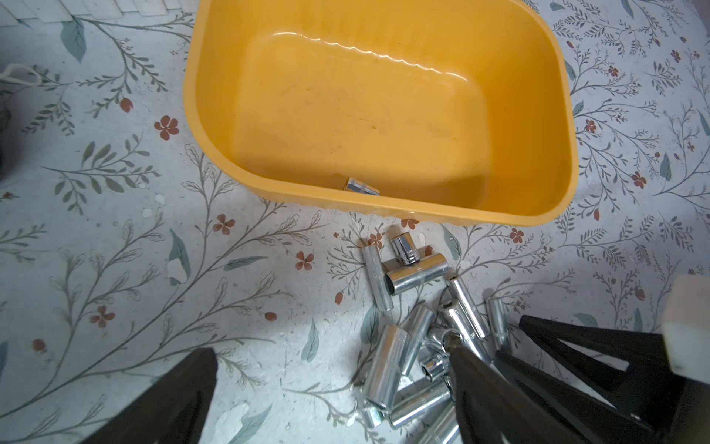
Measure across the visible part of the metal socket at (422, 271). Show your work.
Real size ~ 4.9 cm
Opposite edges: (387, 285), (446, 262)
Size in pixels = sqrt((446 - 387)**2 + (285 - 262)**2) = 63 px
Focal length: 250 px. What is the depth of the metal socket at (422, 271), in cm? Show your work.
Distance = focal length * real size / size in pixels = 250 * 4.9 / 63 = 19.4 cm
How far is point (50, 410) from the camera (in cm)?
14.1
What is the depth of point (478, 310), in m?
0.203
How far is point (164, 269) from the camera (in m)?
0.165
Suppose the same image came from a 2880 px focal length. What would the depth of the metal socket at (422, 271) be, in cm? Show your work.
Distance = focal length * real size / size in pixels = 2880 * 4.9 / 63 = 224.0 cm
